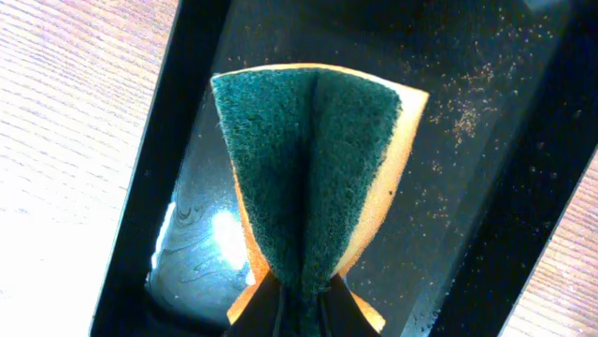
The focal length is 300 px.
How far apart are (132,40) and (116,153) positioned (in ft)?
0.202

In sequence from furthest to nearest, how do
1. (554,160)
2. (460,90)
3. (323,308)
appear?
(460,90)
(554,160)
(323,308)

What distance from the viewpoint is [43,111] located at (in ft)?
0.535

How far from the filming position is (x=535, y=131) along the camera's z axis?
0.160 m

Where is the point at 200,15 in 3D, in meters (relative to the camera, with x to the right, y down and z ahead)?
(-0.044, -0.068, 0.133)

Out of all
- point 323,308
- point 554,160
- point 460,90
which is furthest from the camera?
point 460,90

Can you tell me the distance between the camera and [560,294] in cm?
19.0

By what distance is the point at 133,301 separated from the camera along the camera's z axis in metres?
0.170

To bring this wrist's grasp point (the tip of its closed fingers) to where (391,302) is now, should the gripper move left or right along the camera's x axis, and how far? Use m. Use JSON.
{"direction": "right", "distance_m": 0.056}

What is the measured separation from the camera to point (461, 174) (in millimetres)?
172

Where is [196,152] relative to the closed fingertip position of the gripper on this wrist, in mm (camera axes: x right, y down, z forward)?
(-57, -43, 71)

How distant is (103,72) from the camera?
0.160m

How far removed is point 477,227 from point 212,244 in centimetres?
15.5

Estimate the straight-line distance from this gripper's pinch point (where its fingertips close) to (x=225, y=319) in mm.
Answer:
116

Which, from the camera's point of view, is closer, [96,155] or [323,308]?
[323,308]

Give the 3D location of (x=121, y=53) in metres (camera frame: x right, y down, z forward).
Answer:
(-0.095, -0.061, 0.159)

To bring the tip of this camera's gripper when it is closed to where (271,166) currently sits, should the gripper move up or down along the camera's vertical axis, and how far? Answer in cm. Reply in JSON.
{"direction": "up", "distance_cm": 3.5}

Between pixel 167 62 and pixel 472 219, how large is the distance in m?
0.179

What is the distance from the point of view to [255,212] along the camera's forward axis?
0.085 meters

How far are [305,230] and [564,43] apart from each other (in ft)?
0.590

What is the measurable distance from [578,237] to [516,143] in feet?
0.249

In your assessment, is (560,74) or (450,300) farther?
(450,300)

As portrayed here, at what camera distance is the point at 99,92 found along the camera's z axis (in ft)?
0.532

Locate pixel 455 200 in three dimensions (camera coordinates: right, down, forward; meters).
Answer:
(0.089, 0.018, 0.174)

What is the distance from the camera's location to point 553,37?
0.161 m

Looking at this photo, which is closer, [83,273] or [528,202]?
[528,202]

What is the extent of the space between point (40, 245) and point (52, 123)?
0.241 ft
